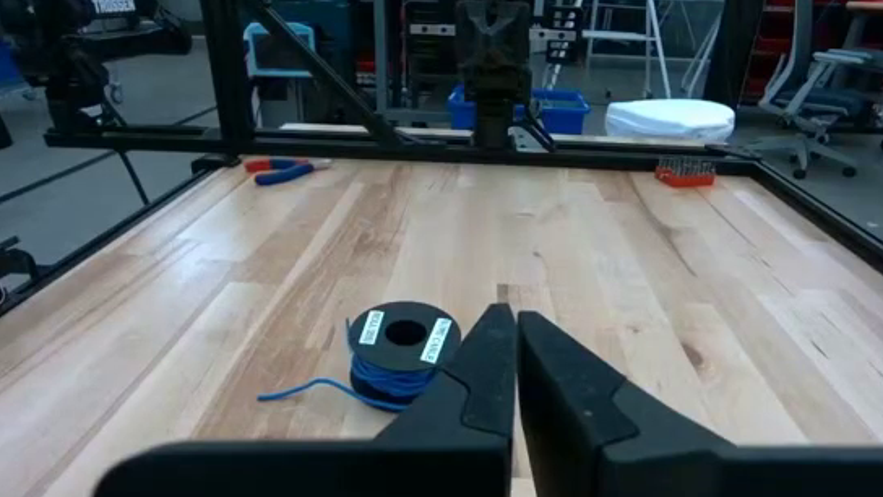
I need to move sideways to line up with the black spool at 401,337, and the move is 5.2 cm to the left.
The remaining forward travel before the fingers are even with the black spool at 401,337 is 19.0 cm.
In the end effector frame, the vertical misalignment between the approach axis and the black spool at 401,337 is 11.6 cm down.
